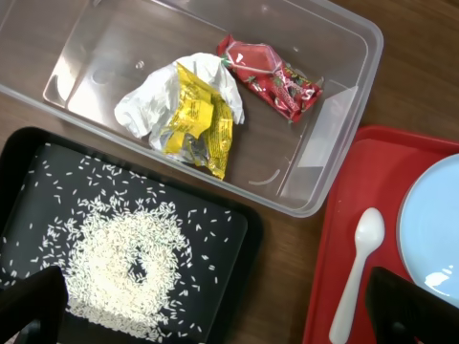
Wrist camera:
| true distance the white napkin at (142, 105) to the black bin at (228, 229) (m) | 0.162 |
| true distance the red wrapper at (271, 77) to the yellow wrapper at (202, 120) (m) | 0.095 |
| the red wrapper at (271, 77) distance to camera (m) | 0.336 |
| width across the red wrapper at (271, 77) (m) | 0.045 |
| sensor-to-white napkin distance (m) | 0.318 |
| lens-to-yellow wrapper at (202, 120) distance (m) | 0.304 |
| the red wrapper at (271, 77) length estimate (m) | 0.120 |
